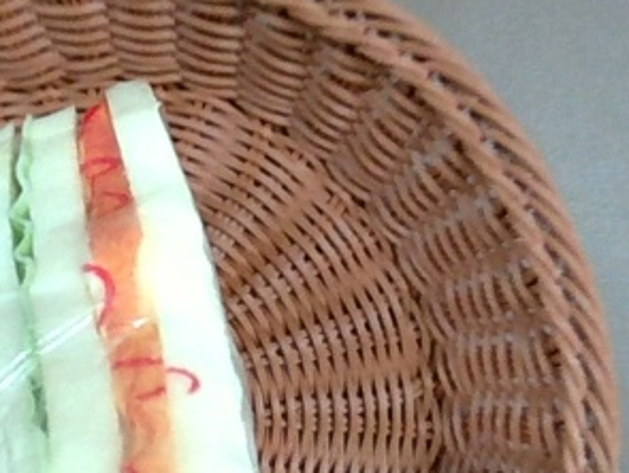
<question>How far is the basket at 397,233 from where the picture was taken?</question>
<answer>Approximately 26.7 centimeters.</answer>
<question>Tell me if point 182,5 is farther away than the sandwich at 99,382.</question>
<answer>Yes.</answer>
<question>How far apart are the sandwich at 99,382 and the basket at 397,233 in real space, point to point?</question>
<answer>Approximately 14.4 centimeters.</answer>
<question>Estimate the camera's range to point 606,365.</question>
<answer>Approximately 23.4 centimeters.</answer>
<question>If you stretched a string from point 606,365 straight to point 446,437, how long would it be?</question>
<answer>Approximately 5.9 centimeters.</answer>
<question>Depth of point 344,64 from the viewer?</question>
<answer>Approximately 23.5 centimeters.</answer>
